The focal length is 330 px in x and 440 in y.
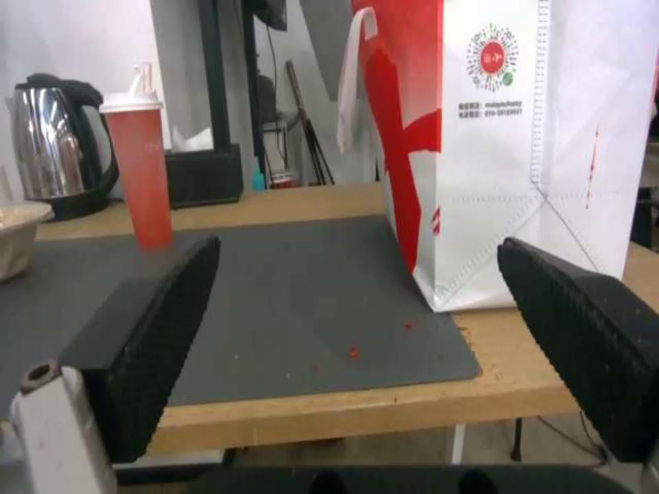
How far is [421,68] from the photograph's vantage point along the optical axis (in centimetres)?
32.5

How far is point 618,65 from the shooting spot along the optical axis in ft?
0.959

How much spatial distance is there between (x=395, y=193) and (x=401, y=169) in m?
0.032

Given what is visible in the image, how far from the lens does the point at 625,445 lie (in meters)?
0.075

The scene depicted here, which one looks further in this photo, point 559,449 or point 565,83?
point 559,449

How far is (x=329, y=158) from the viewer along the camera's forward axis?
10.305 feet

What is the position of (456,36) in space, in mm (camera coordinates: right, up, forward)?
(116, 143, 306)

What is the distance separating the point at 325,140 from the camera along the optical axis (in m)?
3.101

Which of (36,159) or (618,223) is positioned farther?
(36,159)

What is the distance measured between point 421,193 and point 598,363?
276 mm

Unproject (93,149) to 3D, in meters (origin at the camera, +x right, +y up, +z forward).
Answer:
(-0.568, 0.171, 0.798)

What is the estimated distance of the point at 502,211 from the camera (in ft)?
1.068

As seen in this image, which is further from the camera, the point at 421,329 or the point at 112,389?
the point at 421,329

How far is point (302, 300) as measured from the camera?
0.398 m

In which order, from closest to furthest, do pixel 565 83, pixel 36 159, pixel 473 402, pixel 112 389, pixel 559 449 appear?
pixel 112 389
pixel 473 402
pixel 565 83
pixel 36 159
pixel 559 449

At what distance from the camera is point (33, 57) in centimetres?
80.7

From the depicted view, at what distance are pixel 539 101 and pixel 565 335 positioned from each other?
27.4 centimetres

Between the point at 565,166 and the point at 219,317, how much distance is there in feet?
1.216

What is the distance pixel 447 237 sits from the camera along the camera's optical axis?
33.8 cm

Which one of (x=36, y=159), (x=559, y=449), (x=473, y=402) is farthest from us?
(x=559, y=449)

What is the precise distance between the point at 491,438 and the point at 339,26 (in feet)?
5.019

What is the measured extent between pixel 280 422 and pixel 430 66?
275 mm

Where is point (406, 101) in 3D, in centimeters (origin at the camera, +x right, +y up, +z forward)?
(7.9, 11.1, 34.4)
